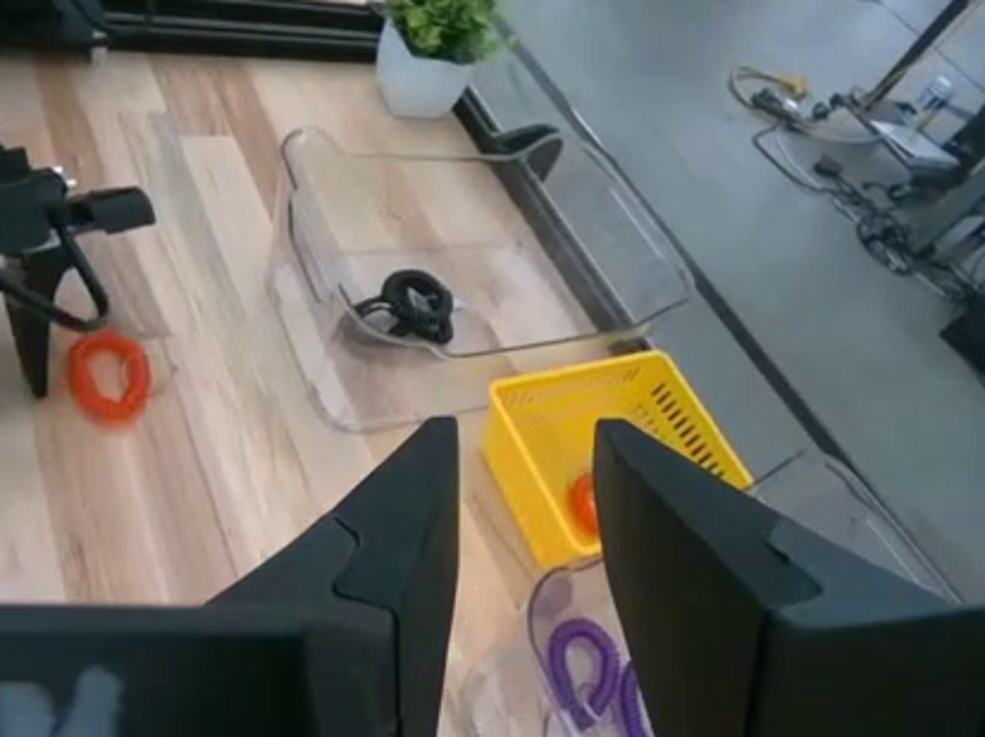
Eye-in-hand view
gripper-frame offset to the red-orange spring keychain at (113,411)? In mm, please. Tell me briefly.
Shift 198 millimetres left, 144 millimetres down and 281 millimetres forward.
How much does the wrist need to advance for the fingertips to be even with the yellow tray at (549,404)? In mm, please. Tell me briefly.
That'd be 359 millimetres.
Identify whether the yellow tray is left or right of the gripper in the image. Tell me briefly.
Right, I think.
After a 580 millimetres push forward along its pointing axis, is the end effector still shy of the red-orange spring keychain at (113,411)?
nope
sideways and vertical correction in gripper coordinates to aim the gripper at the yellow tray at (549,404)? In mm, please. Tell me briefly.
Move the gripper 52 millimetres right and 179 millimetres down.
